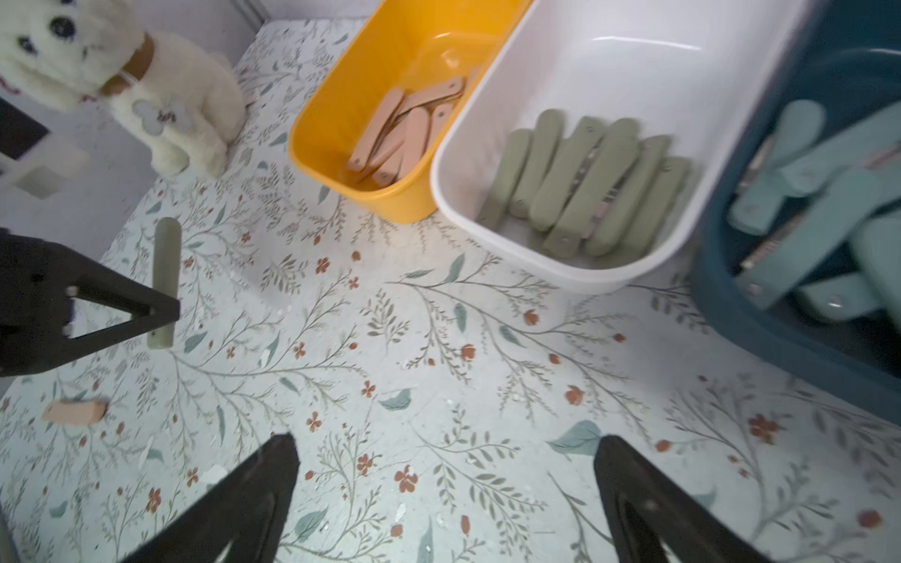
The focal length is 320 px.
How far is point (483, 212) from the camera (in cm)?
26.7
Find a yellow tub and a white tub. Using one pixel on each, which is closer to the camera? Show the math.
Yellow tub: at (423, 41), depth ≈ 37.2 cm
White tub: at (671, 63), depth ≈ 26.5 cm
Compare the depths: 26.5 < 37.2
Answer: white tub
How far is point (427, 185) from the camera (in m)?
0.252
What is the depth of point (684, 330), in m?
0.203
